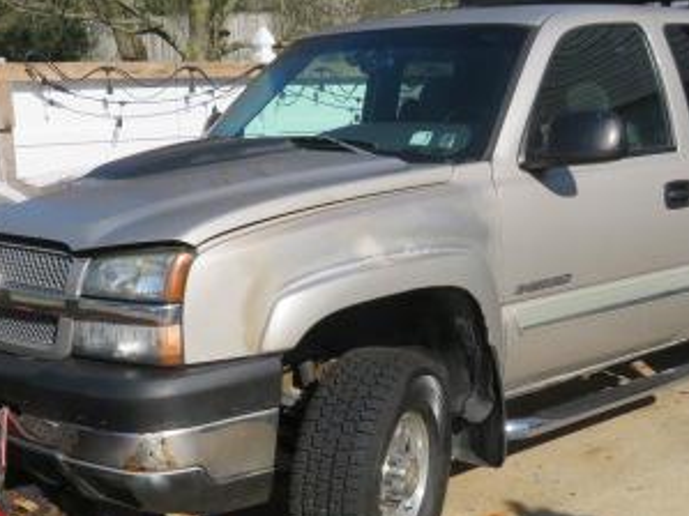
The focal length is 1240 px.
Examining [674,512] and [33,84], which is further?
[33,84]

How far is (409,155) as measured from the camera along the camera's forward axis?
174 inches

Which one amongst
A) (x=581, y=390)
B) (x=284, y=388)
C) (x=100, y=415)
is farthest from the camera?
(x=581, y=390)

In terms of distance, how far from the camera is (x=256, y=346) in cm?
350

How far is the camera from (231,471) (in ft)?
11.5

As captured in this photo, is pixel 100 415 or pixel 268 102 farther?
pixel 268 102

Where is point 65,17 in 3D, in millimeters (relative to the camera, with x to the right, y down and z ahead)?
(-3656, -3140, 16387)

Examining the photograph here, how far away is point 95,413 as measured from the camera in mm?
3399

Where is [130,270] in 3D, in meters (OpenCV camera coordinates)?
(-0.60, 0.04, 3.47)

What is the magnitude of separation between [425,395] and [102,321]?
114 cm

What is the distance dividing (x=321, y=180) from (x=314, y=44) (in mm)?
1663

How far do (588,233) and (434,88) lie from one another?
2.63 ft

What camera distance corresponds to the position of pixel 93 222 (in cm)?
366

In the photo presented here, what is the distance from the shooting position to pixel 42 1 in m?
16.3

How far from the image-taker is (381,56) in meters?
5.08

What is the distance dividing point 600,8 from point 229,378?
250 cm

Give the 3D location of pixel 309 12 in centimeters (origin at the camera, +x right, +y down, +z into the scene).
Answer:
(-49, -341, 1767)

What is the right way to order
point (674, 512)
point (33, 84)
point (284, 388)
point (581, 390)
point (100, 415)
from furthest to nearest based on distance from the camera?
1. point (33, 84)
2. point (581, 390)
3. point (674, 512)
4. point (284, 388)
5. point (100, 415)

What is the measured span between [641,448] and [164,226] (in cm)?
299

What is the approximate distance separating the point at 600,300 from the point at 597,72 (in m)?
0.90

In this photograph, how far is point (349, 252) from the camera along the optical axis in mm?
3747

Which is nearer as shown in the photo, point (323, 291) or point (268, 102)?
point (323, 291)

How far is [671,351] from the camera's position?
7.31 m
